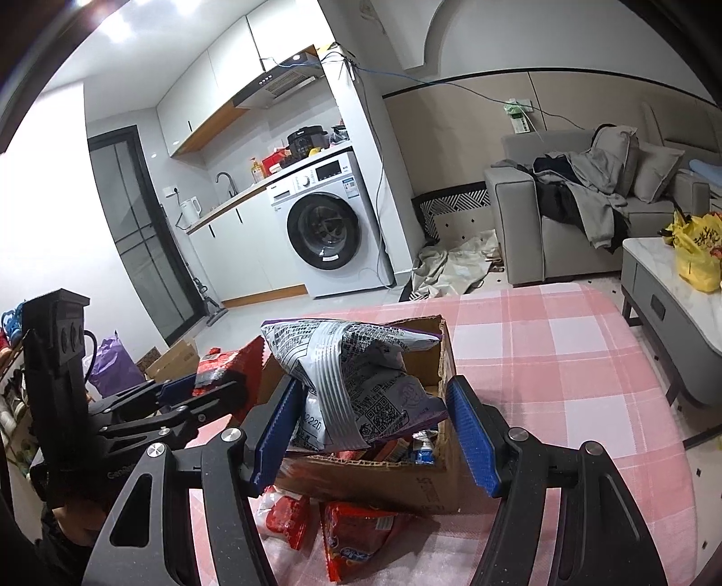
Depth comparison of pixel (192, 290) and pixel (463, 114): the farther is pixel (192, 290).
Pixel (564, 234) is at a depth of 1.12 meters.
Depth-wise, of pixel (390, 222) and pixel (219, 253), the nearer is pixel (390, 222).
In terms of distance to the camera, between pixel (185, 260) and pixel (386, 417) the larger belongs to pixel (185, 260).
